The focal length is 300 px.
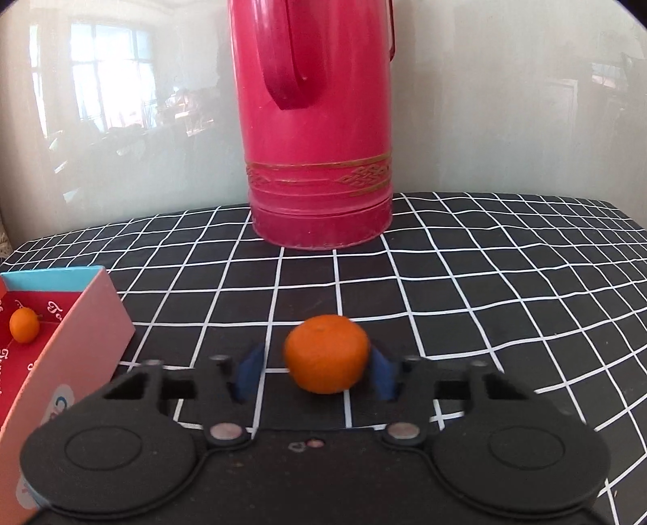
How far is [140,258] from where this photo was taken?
0.277m

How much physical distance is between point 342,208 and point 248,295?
105 mm

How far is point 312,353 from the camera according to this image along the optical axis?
0.122 m

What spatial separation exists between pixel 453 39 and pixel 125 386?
0.448 metres

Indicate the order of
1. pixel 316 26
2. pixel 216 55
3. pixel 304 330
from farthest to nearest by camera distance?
pixel 216 55 → pixel 316 26 → pixel 304 330

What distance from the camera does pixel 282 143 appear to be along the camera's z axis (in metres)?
0.221

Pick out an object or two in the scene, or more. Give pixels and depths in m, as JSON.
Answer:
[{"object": "tall red thermos", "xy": [319, 121], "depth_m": 0.206}, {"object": "orange tangerine", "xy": [326, 353], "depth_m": 0.121}, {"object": "tray wall", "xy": [68, 355], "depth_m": 0.116}]

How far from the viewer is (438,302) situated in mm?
199

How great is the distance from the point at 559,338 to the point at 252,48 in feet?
1.011

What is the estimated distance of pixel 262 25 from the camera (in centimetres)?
13.9

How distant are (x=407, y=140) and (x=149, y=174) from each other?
35.5 centimetres

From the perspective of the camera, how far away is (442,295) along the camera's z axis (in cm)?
20.4

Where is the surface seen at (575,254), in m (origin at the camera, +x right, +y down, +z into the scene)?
(0.278, -0.020, 0.234)

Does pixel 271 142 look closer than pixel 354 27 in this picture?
No

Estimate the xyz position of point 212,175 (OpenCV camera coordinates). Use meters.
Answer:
(-0.139, -0.131, 0.369)

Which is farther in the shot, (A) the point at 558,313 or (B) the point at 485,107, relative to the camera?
(B) the point at 485,107

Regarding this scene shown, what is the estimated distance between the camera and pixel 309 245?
0.867 ft

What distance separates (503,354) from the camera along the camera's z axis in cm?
15.5
